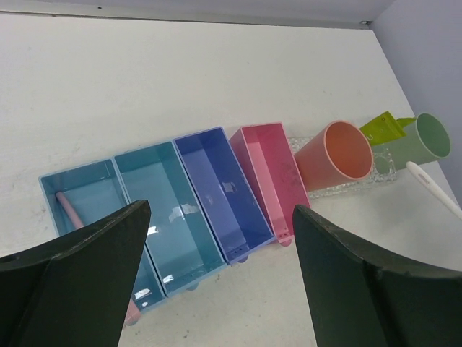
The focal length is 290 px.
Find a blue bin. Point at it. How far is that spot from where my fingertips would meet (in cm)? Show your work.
Where the fingertips would meet: pixel (219, 209), depth ≈ 14.9 cm
Blue bin: pixel (183, 249), depth ≈ 38.4 cm
Forward = object depth − fingertip depth = 38.4 − 14.9 = 23.5 cm
Right of the fingertips ≈ -5.7 cm
Down from the fingertips ≈ 8.1 cm
Straight-line distance = √(forward² + right² + down²) = √(23.5² + (-5.7)² + 8.1²) = 25.5 cm
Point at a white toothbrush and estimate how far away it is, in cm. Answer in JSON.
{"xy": [416, 170], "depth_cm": 40.9}
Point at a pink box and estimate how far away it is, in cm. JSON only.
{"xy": [262, 150], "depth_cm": 48.1}
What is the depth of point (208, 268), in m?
0.336
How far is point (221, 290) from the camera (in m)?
0.391
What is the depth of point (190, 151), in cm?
42.7
